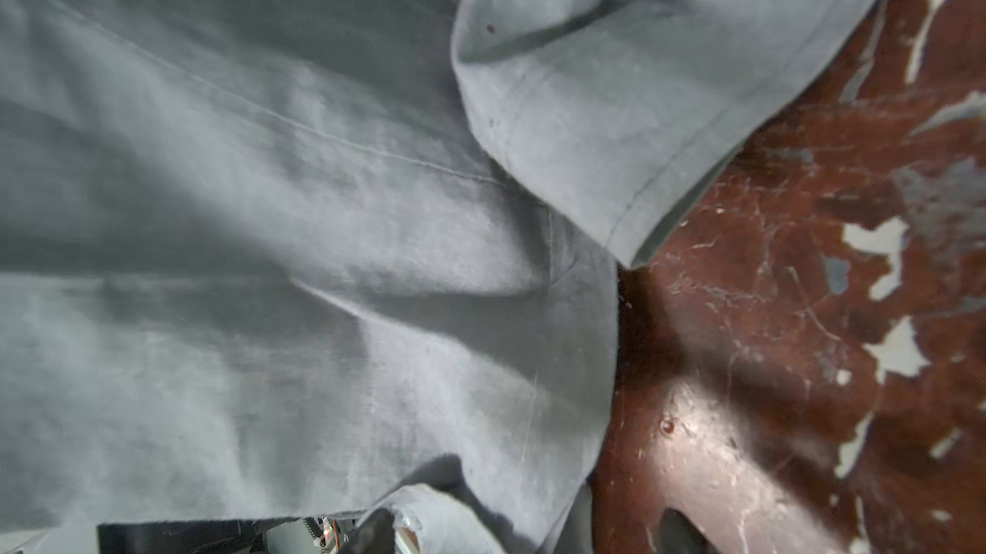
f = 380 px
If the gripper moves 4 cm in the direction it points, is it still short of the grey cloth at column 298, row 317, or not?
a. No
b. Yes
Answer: b. Yes
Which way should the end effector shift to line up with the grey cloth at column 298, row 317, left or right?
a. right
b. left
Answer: b. left
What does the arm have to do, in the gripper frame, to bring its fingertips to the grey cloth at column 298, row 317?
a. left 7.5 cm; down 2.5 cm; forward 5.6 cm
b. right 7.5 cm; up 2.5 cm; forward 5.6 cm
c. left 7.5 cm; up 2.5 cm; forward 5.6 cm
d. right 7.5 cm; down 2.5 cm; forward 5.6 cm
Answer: c. left 7.5 cm; up 2.5 cm; forward 5.6 cm
